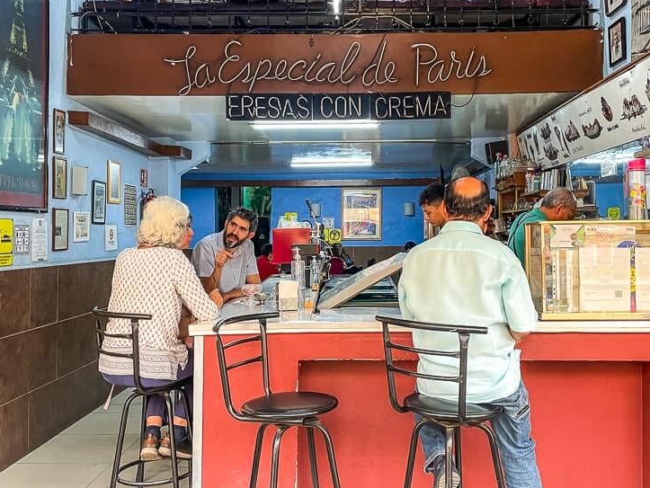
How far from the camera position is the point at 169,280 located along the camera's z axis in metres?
3.21

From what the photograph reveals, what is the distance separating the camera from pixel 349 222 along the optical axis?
13446 millimetres

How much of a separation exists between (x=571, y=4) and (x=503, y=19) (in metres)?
0.61

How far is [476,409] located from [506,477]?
520 mm

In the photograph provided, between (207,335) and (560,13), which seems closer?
(207,335)

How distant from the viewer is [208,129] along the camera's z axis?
7759 millimetres

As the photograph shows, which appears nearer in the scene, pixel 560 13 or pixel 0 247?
pixel 0 247

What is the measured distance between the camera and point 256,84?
5.66m

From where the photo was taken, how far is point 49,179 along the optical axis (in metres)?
5.20

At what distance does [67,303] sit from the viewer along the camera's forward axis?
17.8ft

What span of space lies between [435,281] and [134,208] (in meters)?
5.63

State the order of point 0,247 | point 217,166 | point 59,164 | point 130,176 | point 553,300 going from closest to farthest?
point 553,300
point 0,247
point 59,164
point 130,176
point 217,166

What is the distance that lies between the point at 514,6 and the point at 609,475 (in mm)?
4179

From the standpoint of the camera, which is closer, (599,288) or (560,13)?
(599,288)

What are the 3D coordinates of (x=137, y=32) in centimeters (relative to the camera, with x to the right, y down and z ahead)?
(-168, -190, 578)

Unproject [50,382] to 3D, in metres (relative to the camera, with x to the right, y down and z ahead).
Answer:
(-2.16, 1.09, 5.16)

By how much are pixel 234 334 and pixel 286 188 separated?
1053 cm

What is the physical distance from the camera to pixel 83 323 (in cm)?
577

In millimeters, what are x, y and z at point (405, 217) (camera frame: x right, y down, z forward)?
(1718, -553, 13365)

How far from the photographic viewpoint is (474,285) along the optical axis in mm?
2526

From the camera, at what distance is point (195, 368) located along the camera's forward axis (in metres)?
3.17

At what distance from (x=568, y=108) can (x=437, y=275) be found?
3.64m

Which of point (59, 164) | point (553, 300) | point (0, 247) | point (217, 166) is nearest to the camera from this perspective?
point (553, 300)
